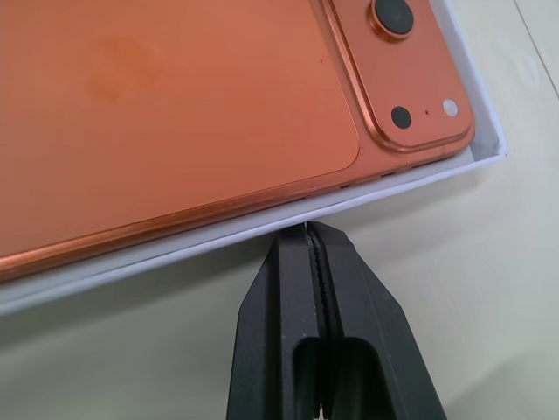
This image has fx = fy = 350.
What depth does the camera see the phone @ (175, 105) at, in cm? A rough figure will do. 8
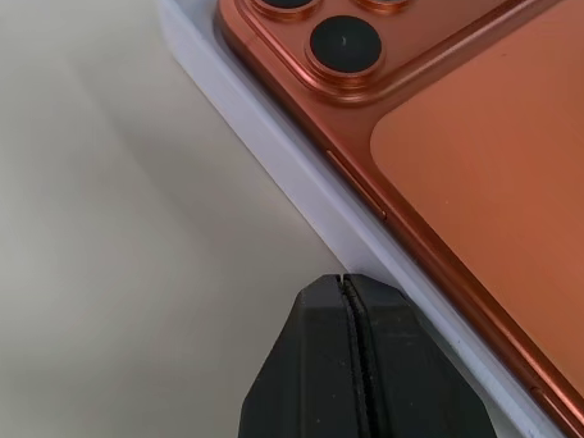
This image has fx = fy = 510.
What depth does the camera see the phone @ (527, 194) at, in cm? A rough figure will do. 9
